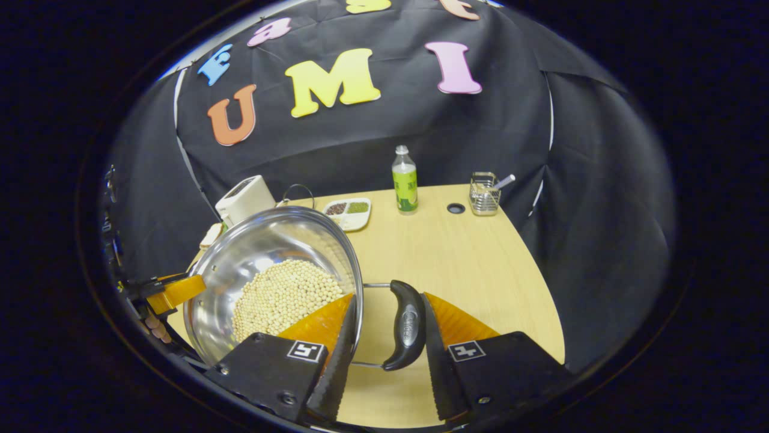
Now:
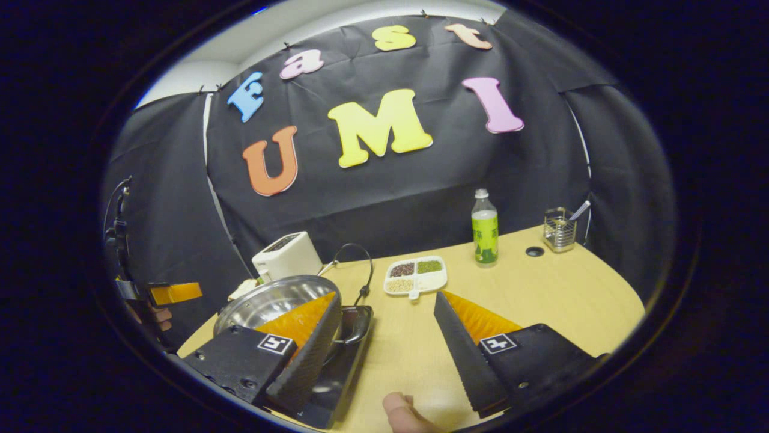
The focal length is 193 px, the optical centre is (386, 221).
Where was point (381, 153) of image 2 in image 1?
[330, 104]
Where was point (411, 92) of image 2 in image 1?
[368, 51]
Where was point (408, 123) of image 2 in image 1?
[359, 78]
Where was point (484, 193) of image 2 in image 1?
[404, 151]
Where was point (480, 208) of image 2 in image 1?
[400, 162]
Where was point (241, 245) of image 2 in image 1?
[208, 192]
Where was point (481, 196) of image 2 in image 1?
[401, 153]
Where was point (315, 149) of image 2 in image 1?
[271, 102]
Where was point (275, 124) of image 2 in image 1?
[237, 84]
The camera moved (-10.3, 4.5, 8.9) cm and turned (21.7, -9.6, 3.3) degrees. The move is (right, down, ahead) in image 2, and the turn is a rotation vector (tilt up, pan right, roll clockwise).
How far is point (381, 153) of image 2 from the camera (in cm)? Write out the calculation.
In image 1: (330, 104)
Lens distortion: too large to triangulate
Depth ~ 67.6 cm
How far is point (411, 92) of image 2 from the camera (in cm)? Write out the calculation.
In image 1: (368, 51)
Lens distortion: too large to triangulate
Depth ~ 58.9 cm
